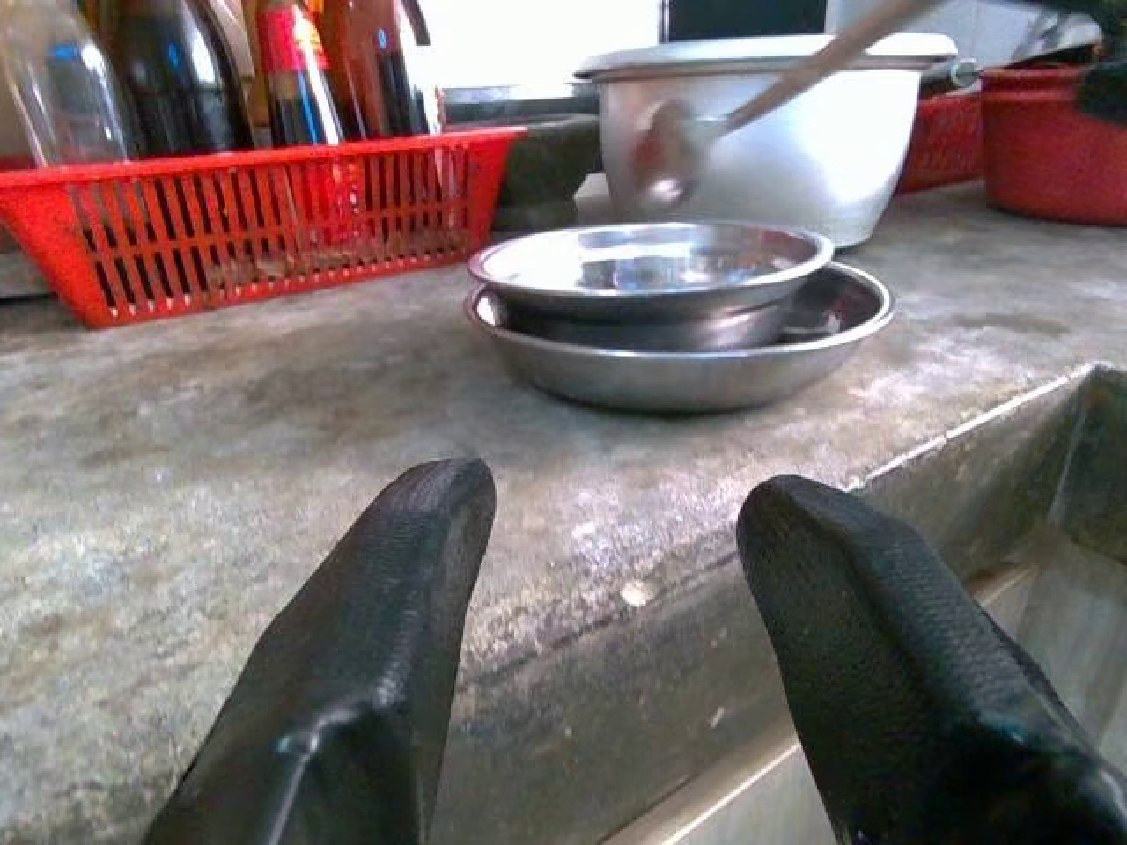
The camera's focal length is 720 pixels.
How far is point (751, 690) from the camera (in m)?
0.203
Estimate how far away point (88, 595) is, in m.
0.168
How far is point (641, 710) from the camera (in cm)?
17.6
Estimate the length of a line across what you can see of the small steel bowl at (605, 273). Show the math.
Real size ~ 12.0 cm
Edge pixels: (476, 276), (816, 269)
Size in the image = sqrt((816 - 476)**2 + (276 - 269)**2) = 340 px
